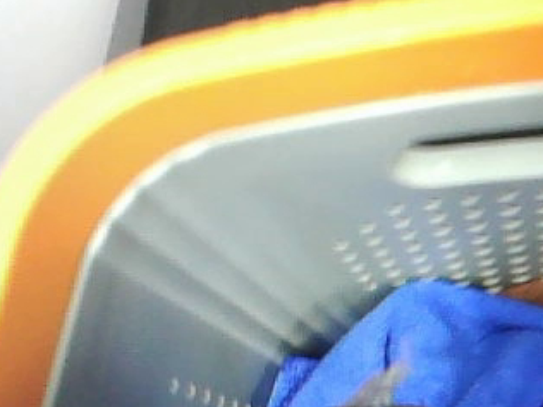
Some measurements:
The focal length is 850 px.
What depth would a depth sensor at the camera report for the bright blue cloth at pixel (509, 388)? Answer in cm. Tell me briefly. 25.2 centimetres from the camera.
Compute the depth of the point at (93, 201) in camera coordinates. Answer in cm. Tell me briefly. I'd say 19.5 centimetres.
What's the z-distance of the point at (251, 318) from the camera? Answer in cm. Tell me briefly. I'd say 26.9 centimetres.
